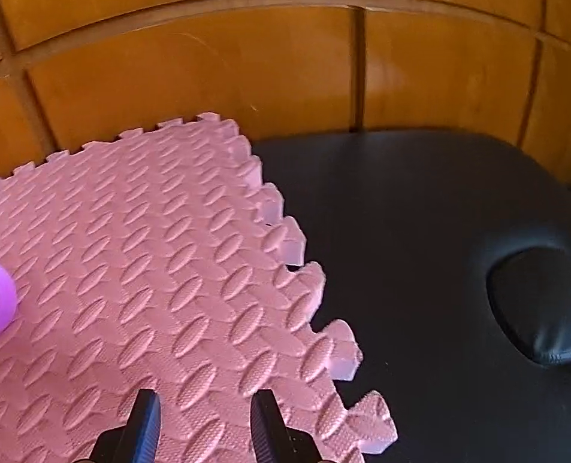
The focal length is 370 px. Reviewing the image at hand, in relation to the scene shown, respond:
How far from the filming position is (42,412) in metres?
0.149

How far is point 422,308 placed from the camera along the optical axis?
0.732ft

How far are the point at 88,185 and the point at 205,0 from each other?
0.765 ft

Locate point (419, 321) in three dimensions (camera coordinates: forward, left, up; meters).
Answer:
(0.214, -0.084, -0.051)

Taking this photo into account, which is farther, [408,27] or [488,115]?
[488,115]

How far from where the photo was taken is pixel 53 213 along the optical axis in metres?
0.281

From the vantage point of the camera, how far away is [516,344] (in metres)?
0.223

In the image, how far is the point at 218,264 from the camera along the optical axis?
0.234m

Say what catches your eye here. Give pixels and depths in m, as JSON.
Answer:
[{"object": "black padded table", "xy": [483, 243], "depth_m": 0.296}, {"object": "mat", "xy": [105, 303], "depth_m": 0.208}]

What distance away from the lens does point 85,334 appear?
190 millimetres

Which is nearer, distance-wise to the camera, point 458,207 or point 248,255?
point 248,255

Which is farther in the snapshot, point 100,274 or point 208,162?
point 208,162

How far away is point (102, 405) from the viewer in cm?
15.7

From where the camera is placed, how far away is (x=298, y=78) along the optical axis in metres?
0.424

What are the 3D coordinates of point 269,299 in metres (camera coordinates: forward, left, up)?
(0.213, 0.009, -0.040)

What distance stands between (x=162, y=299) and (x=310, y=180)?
0.167 metres

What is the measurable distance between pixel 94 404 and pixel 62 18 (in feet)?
1.207

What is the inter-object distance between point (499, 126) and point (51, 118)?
26.65 inches
